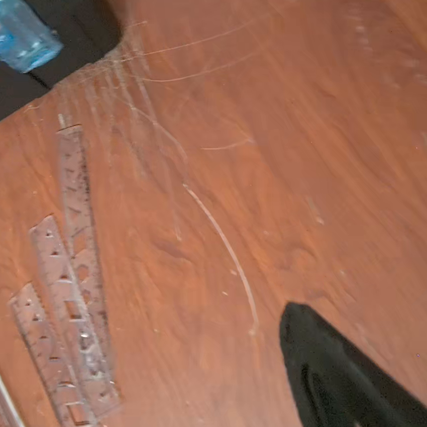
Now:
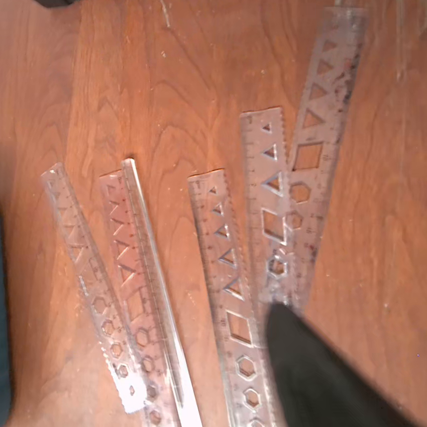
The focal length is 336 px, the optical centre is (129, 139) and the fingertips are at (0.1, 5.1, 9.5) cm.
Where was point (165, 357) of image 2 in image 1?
out of view
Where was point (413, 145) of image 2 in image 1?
[131, 204]
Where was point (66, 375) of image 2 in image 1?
out of view
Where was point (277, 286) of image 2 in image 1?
[90, 359]
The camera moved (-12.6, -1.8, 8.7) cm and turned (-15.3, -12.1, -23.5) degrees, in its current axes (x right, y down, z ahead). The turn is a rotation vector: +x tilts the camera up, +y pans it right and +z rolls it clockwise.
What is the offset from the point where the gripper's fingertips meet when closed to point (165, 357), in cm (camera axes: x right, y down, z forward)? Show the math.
In image 1: out of view, so can't triangulate
Depth: about 26.5 cm
Right of the camera: about 2.9 cm
Down from the camera: about 16.1 cm
From the fingertips = (right, down, depth) - fingertips = (2.9, 16.1, 26.5) - (0.1, 5.1, 9.5) = (2.8, 11.0, 17.0) cm
Between the fingers? no
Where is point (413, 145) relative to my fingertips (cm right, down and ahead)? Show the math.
In image 1: (131, 204)
Lens distortion: small
Without the rotation = (131, 204) rotated by (15.3, 12.1, 23.5) degrees = (193, 126)
Shift in x = 193 - 413 = -220 px
Pixels from centre = 193 - 129 = 64 px
Depth = (focal length * move right - pixels from centre * move ahead) / shift = (336 * (-12.6) - 64 * 8.7) / (-220) = (-4233.6 - 556.8) / (-220) = -4790.4 / (-220) = 21.8 cm
Right of the camera = (x - centre x) * depth / focal length = (413 - 129) * 21.8 / 336 = 18.4 cm
Down from the camera = (y - centre y) * depth / focal length = (145 - 139) * 21.8 / 336 = 0.4 cm
From the fingertips = (right, down, depth) - fingertips = (18.4, 0.4, 21.8) - (0.1, 5.1, 9.5) = (18.3, -4.7, 12.3) cm
Between the fingers? no
